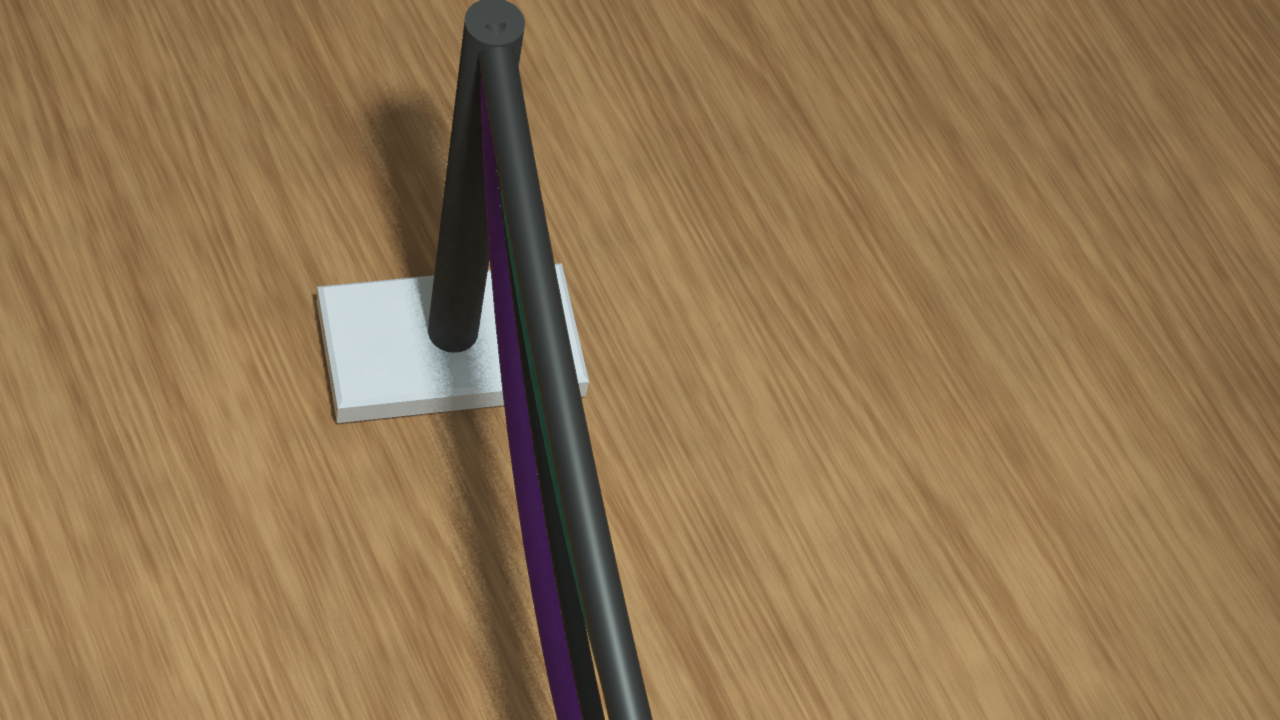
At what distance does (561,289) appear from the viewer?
1.00 m

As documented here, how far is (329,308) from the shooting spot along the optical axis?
0.98 metres

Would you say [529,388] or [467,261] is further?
[467,261]

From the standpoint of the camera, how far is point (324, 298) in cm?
98.4

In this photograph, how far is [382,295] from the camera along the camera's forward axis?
3.241 ft

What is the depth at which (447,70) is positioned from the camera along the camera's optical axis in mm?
1072

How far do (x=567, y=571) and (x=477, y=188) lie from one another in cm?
15.9

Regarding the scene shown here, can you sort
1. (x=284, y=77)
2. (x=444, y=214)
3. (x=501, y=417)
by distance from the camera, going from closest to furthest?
(x=444, y=214) → (x=501, y=417) → (x=284, y=77)

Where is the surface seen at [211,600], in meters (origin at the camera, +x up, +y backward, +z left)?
(-0.089, -0.923, 0.159)

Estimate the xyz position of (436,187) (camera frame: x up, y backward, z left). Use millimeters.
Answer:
(72, -1038, 85)

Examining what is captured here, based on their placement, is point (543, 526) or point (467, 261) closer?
point (543, 526)

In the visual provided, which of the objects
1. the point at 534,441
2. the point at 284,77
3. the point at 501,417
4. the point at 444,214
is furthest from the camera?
the point at 284,77

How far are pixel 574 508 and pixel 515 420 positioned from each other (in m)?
0.10

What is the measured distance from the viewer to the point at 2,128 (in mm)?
1024

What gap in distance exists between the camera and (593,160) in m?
1.06

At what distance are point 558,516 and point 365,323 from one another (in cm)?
20.1

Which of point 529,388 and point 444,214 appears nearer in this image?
point 529,388

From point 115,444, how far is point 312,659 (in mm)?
117

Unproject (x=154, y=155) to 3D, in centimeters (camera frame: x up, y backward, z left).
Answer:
(8.4, -102.8, 20.0)

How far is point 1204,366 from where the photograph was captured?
3.422 ft

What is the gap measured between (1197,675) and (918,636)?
4.33 inches

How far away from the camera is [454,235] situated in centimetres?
91.4

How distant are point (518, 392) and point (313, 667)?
0.466 ft
